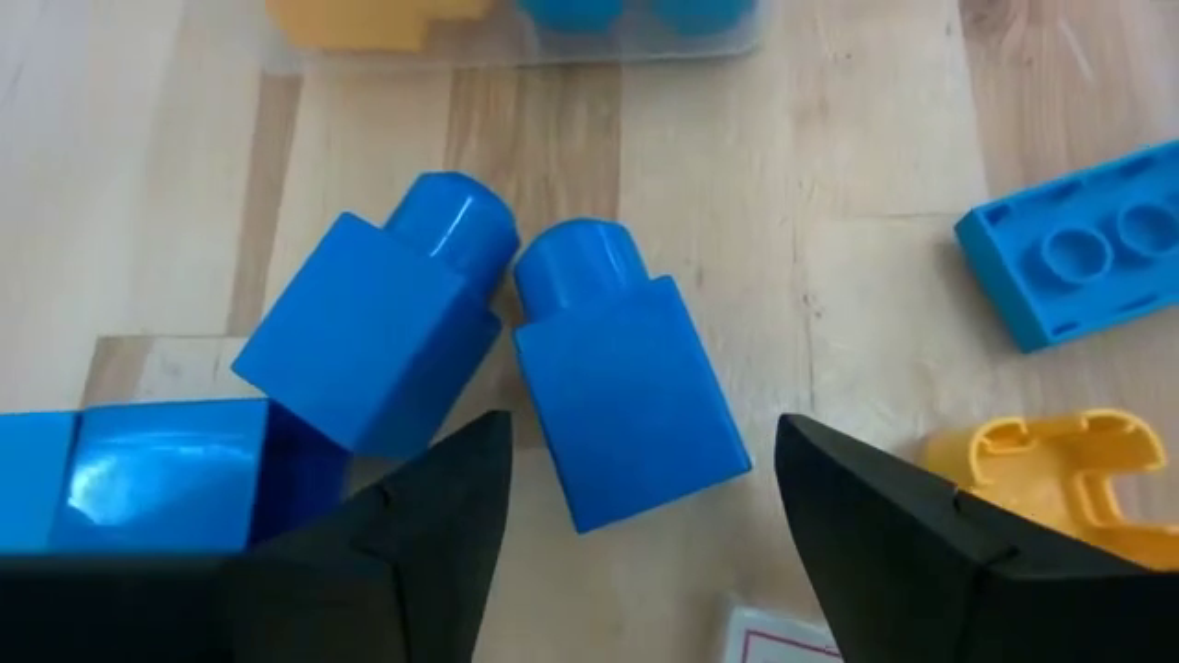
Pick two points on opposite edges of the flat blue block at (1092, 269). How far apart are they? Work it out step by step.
Real span ~ 3.2 cm
Opposite edges: (1062, 178), (1112, 326)
Span in pixels = sqrt((1112 - 1062)**2 + (326 - 178)**2) = 156 px
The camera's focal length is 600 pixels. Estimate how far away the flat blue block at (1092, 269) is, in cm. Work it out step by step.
Depth = focal length * real span / span in pixels = 600 * 3.2 / 156 = 12.3 cm
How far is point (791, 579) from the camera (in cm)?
12.1
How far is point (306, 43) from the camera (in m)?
0.160
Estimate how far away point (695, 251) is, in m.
0.142
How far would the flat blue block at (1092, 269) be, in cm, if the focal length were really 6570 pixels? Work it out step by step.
Depth = focal length * real span / span in pixels = 6570 * 3.2 / 156 = 134.8 cm
